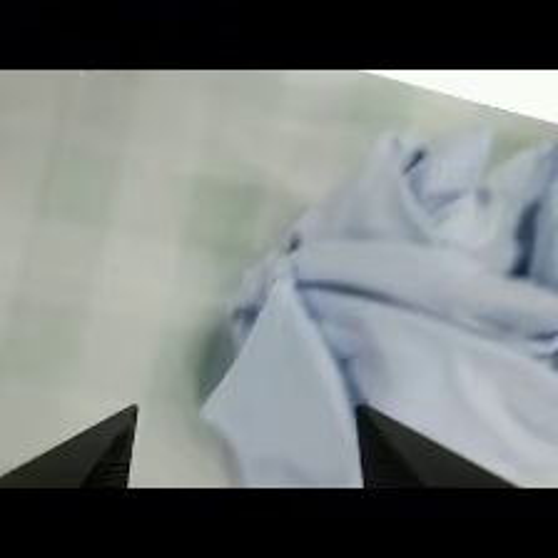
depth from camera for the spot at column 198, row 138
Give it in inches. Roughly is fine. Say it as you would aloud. Thirteen inches
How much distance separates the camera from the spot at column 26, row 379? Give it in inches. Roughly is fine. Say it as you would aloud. Twelve inches
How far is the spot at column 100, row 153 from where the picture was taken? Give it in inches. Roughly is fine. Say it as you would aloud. Thirteen inches
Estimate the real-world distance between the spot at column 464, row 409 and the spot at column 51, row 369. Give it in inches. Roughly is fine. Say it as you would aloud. Nine inches
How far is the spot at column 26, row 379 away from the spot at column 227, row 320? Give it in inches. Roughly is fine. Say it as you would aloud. Four inches
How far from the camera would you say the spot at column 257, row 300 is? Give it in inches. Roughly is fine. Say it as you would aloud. Thirteen inches
